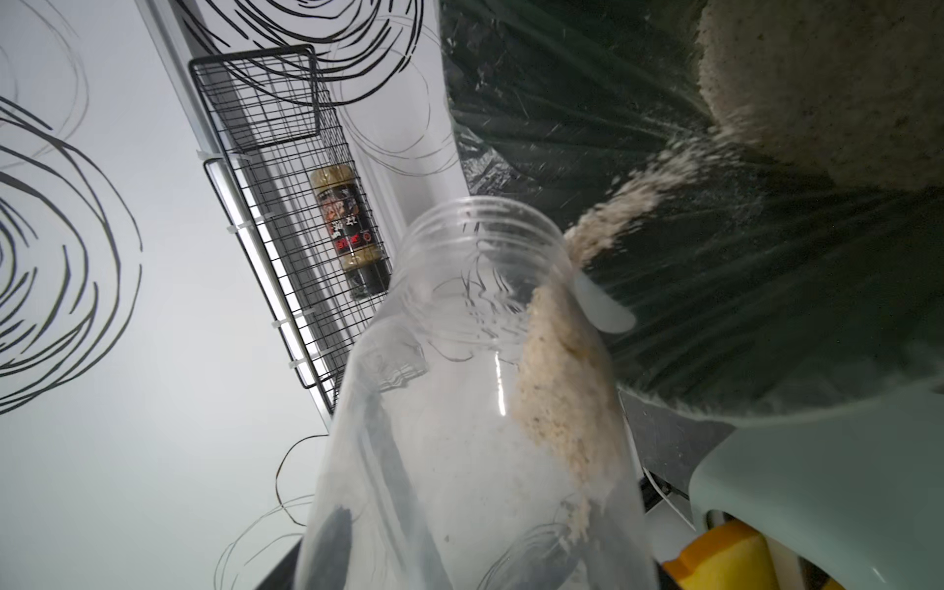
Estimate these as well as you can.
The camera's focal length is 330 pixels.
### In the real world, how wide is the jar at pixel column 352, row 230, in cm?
3.4

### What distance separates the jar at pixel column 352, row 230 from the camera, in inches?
10.6

